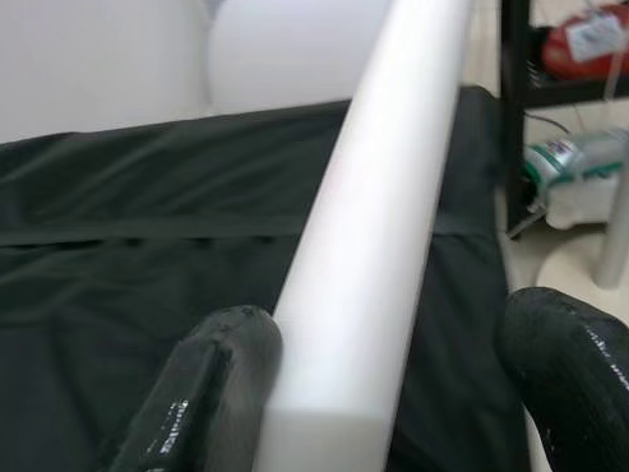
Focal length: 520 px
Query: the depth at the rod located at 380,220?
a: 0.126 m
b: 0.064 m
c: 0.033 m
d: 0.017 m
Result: a
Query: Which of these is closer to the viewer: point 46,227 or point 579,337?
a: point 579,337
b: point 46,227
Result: a
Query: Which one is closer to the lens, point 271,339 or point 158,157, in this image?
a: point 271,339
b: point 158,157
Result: a
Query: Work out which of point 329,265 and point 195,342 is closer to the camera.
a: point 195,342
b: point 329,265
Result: a
